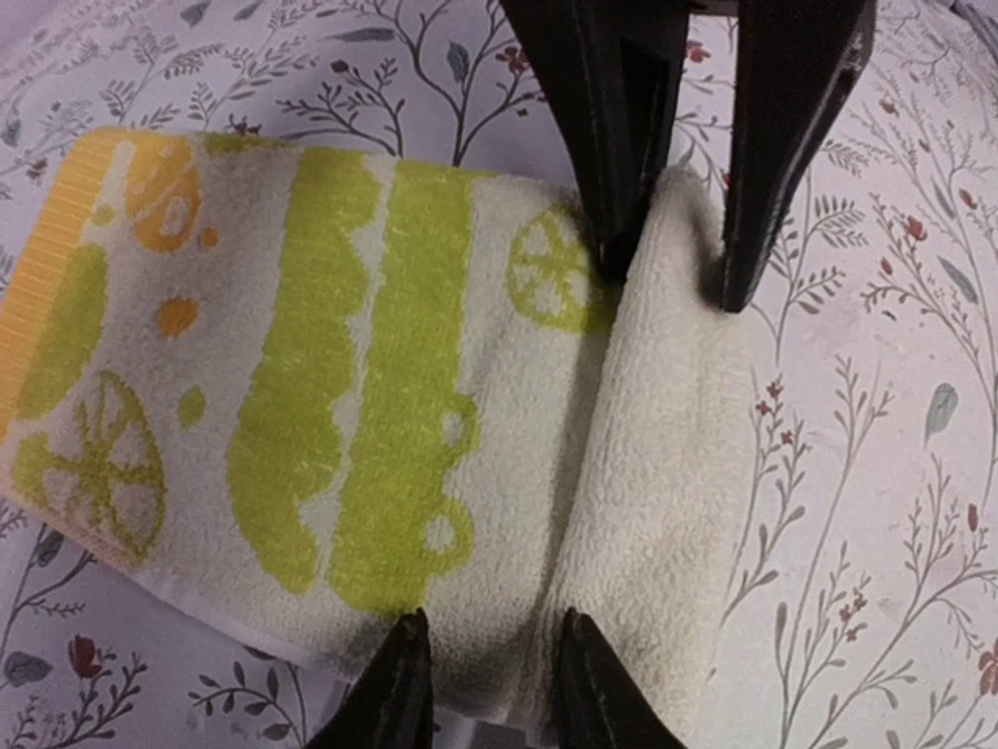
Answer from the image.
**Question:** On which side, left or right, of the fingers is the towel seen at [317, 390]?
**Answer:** left

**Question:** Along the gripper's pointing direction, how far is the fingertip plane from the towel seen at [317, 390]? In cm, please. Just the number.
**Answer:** 3.6

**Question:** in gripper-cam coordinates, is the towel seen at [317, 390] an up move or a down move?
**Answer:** up

